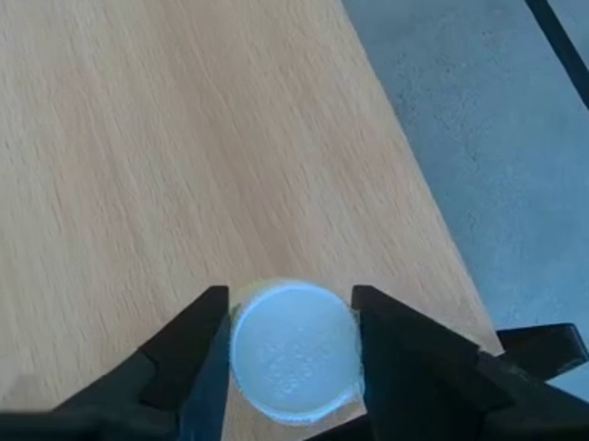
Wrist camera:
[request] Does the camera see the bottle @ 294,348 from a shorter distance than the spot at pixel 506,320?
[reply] yes
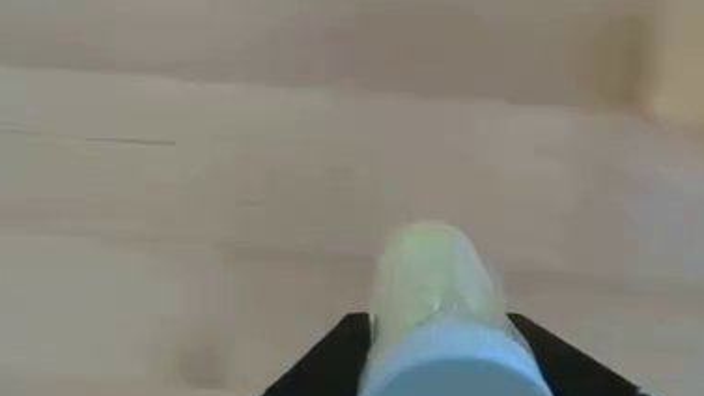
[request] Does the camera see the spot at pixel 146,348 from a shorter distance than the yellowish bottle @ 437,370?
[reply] no
